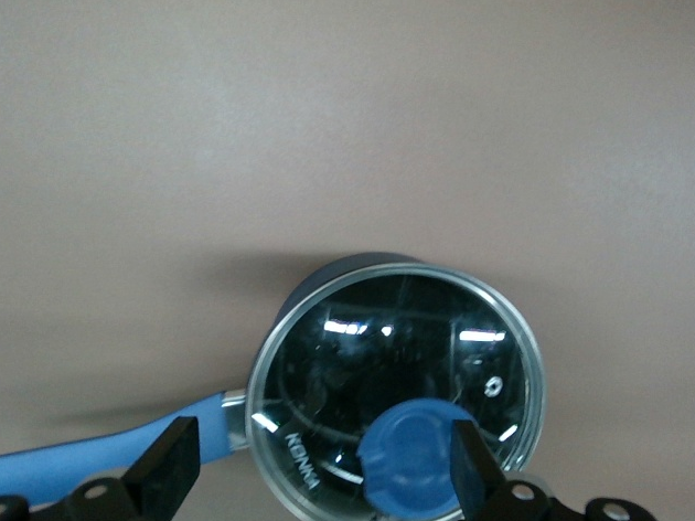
point <314, 278> observed depth (cm):
27
depth at point <301, 201> (cm):
30
3D dist point <314, 278> to point <296, 472> (cm):
11
farther from viewpoint point <671, 252> vs point <177, 131>:
point <671, 252>
